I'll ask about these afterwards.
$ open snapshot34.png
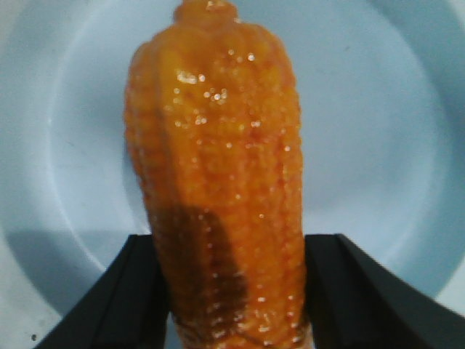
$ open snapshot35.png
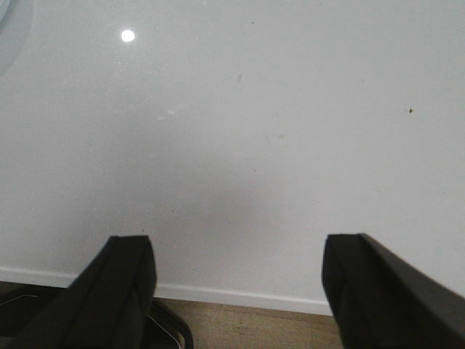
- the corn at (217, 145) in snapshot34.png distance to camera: 76 mm
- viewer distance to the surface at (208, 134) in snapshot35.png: 292 mm
